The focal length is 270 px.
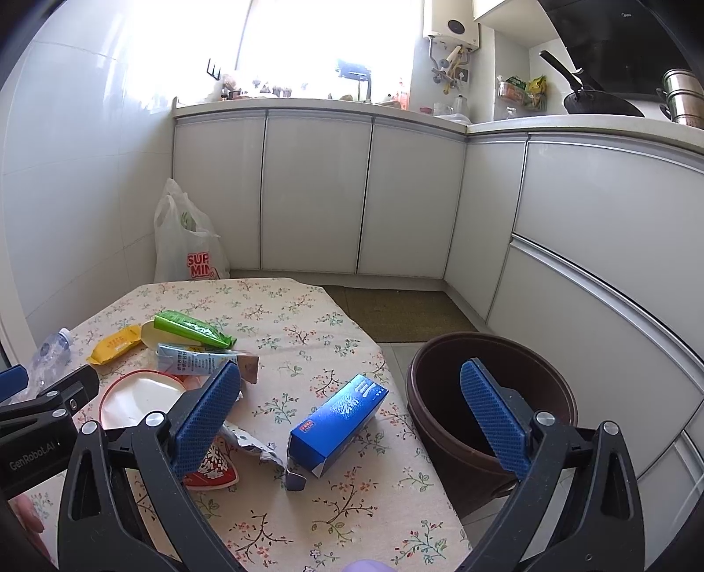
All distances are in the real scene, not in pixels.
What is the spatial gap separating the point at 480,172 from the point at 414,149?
0.272 meters

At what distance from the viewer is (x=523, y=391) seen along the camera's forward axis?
37.3cm

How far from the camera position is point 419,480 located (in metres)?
0.212

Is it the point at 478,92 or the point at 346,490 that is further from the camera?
the point at 478,92

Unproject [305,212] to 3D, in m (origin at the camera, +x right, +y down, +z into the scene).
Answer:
(-0.183, -0.288, 1.015)

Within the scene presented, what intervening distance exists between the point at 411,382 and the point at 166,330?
29.7 cm

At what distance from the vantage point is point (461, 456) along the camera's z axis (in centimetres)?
21.7

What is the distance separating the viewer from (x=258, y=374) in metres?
0.334

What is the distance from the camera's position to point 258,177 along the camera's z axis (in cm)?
92.9

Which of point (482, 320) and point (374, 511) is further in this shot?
point (482, 320)

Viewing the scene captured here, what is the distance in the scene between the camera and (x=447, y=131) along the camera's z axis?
0.926 meters

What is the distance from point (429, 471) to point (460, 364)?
0.759ft

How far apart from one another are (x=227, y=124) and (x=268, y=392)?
3.224ft

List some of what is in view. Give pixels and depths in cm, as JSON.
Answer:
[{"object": "brown bin", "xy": [443, 396], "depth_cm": 45.0}, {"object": "blue box", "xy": [339, 424], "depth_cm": 21.4}]

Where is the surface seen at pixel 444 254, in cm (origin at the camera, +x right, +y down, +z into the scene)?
(40.6, -14.5, 115.7)

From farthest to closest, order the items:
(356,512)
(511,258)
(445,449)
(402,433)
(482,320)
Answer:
(482,320) → (511,258) → (402,433) → (445,449) → (356,512)

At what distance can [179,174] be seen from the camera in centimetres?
86.5

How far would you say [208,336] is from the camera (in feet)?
0.923
